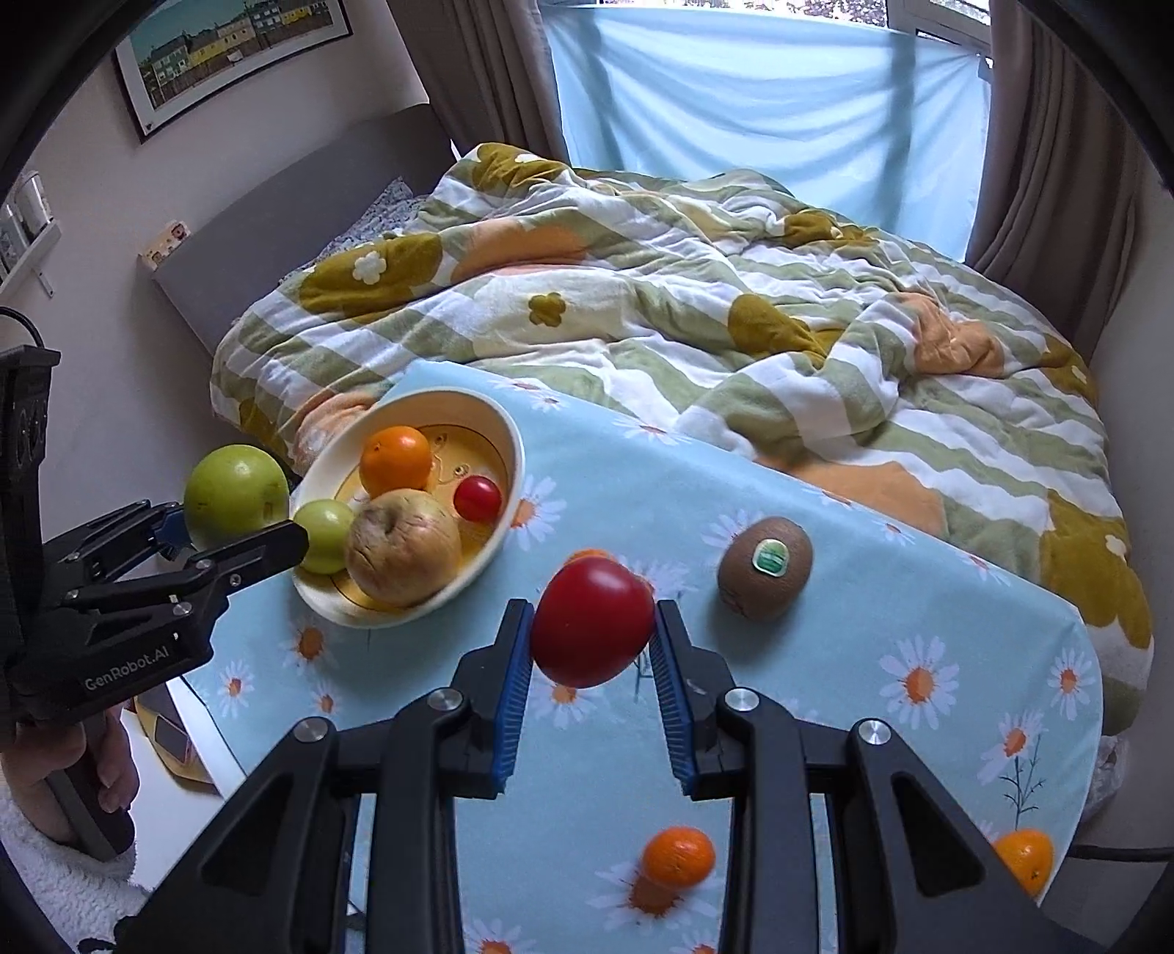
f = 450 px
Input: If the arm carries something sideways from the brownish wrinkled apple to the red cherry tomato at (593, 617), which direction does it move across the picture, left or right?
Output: right
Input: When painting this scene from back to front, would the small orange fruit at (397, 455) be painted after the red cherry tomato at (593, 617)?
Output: no
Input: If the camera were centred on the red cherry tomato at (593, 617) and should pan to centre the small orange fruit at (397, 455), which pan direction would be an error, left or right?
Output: right
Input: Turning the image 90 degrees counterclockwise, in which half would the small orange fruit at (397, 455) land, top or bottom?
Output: bottom
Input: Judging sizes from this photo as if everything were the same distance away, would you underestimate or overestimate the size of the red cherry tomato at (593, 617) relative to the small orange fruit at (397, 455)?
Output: overestimate
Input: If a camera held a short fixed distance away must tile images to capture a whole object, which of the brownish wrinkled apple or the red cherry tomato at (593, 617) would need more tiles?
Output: the brownish wrinkled apple
